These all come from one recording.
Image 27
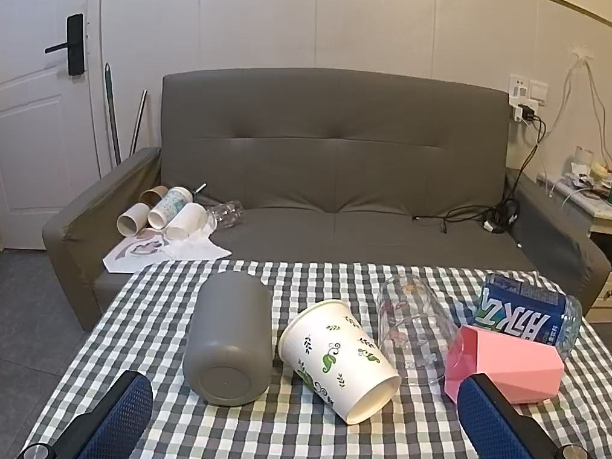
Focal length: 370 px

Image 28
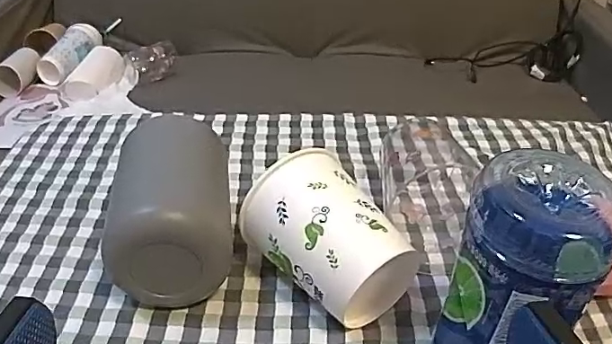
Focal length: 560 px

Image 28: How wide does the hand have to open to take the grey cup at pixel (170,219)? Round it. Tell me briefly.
The physical width of the grey cup at pixel (170,219) comes out to 7 centimetres.
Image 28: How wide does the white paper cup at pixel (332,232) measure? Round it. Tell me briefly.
The breadth of the white paper cup at pixel (332,232) is about 6 centimetres.
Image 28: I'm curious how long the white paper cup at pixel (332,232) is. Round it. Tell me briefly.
At full length, the white paper cup at pixel (332,232) measures close to 10 centimetres.
